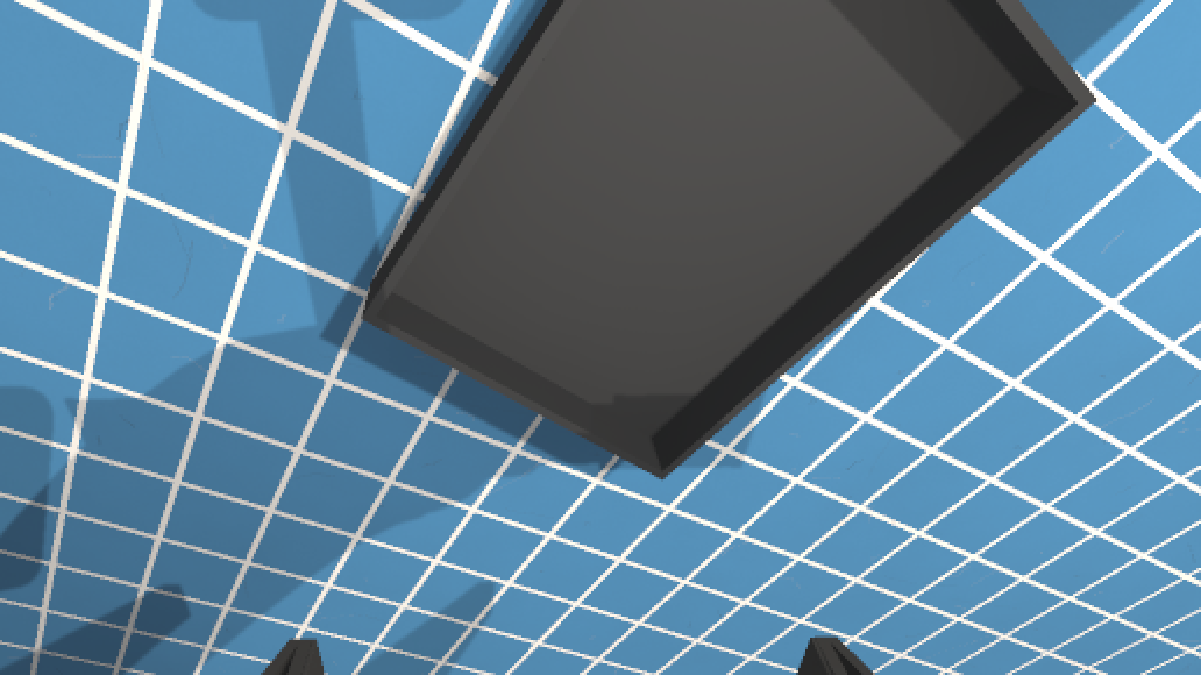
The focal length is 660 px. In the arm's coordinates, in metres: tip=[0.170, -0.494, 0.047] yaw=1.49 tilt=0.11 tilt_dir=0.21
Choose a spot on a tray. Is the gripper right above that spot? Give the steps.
Tray: pixel (708, 194)
Spot straight below the gripper: (534, 411)
Gap right in the image ≈ 0.033 m
Gap up in the image ≈ 0.058 m
Image right, in the arm's axes = (cos(yaw), sin(yaw)) = (cos(1.49), sin(1.49)) = (0.081, 0.997)
Image up, in the arm's axes = (-sin(yaw), cos(yaw)) = (-0.997, 0.081)
Move = gap right × image right + gap up × image up = 0.033 × (0.081, 0.997) + 0.058 × (-0.997, 0.081) = (-0.055, 0.038) m
New position = tip + move = (0.170, -0.494) + (-0.055, 0.038) = (0.115, -0.456) m
Length of the move = √((-0.055)² + 0.038²) = 0.067 m
Lined up (within 0.02 m)? 0.067 ≥ 0.02, so no
